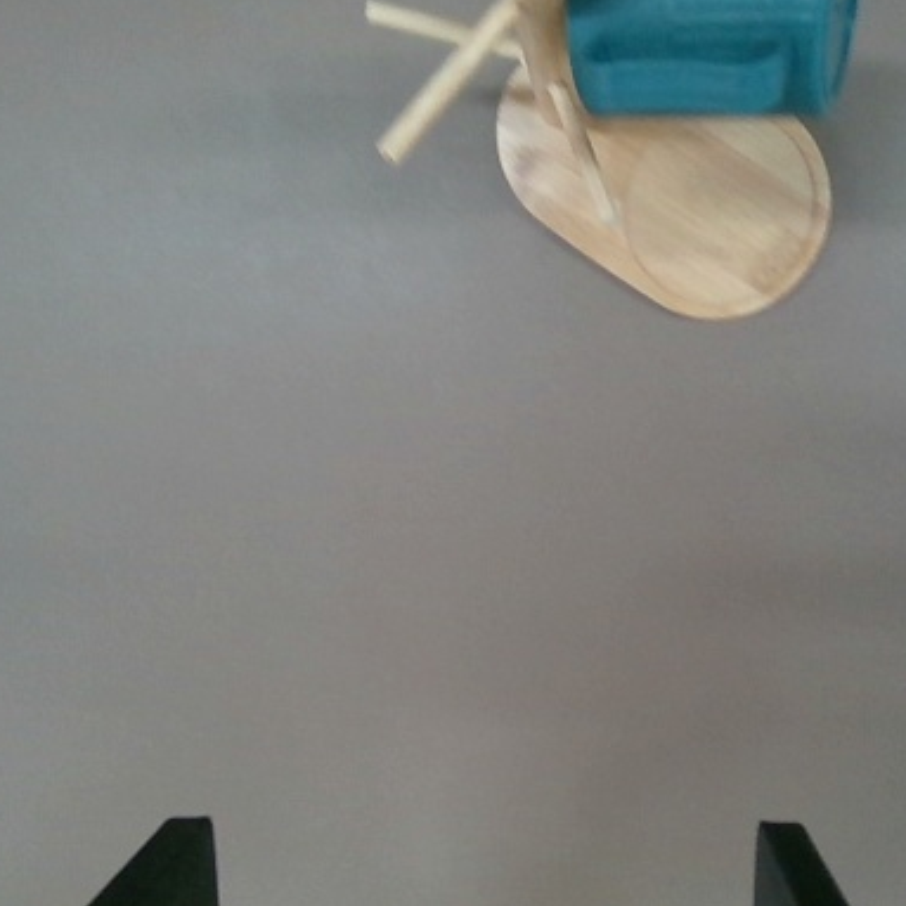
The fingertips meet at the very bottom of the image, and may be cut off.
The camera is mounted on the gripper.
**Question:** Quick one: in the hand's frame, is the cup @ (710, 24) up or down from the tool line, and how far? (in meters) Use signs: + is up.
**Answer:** 0.237

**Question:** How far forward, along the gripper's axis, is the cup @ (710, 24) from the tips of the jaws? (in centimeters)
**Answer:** 20.1

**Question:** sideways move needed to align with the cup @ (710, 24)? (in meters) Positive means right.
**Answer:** 0.074

